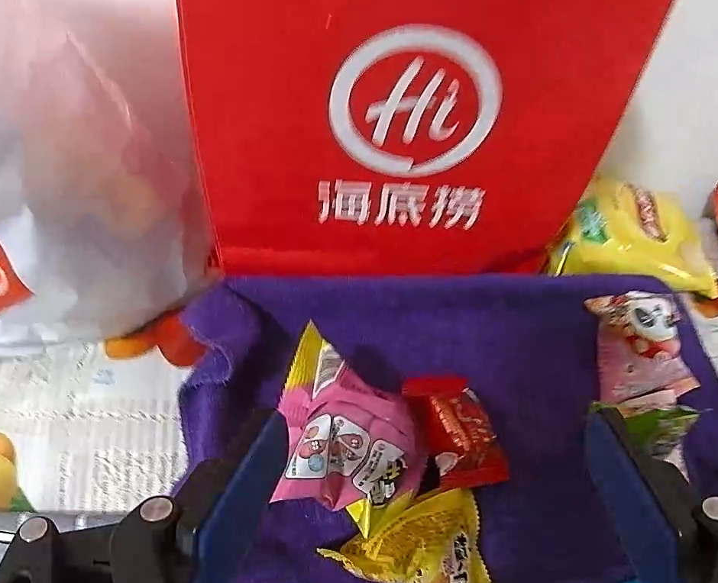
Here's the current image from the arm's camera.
From the viewpoint of this photo, the spot at pixel (525, 214) is 272 mm away.
The camera sees the spot at pixel (475, 561) at a depth of 206 mm.
The picture puts the spot at pixel (280, 244) at a depth of 288 mm.
Straight-line distance, the spot at pixel (518, 329) to the spot at pixel (684, 76): 289 mm.
Measured in 3D, the distance from the spot at pixel (525, 214) to the spot at pixel (475, 561) is 203 mm.
From where the picture was taken, the spot at pixel (175, 91) is about 300 mm away.
The spot at pixel (363, 268) appears at a camera distance of 303 mm.
Seen from the camera, the spot at pixel (518, 329) lies at a depth of 315 mm.
